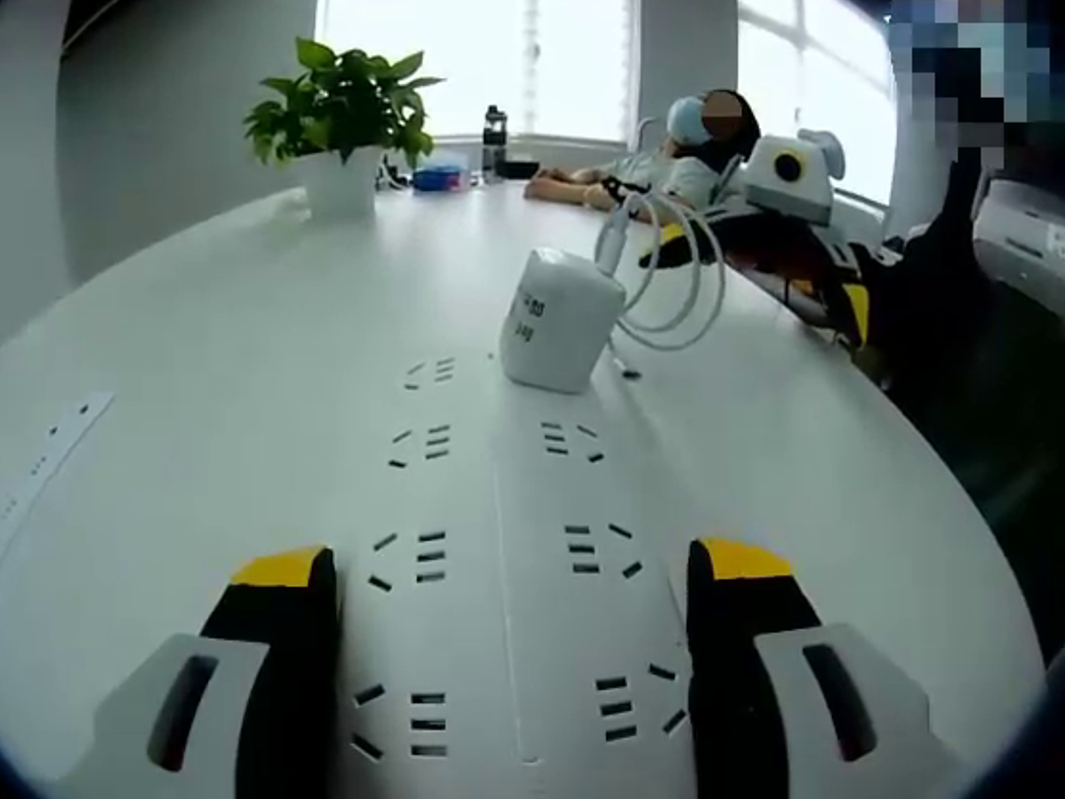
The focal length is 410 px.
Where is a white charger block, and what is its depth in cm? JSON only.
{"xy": [563, 318], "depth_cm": 14.8}
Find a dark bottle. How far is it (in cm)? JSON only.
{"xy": [494, 136], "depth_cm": 107.2}
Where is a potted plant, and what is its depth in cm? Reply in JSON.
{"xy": [343, 113], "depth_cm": 54.3}
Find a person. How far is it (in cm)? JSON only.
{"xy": [685, 150], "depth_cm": 78.0}
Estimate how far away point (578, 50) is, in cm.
171.3
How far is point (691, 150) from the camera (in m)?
0.766
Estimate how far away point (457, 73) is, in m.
1.773
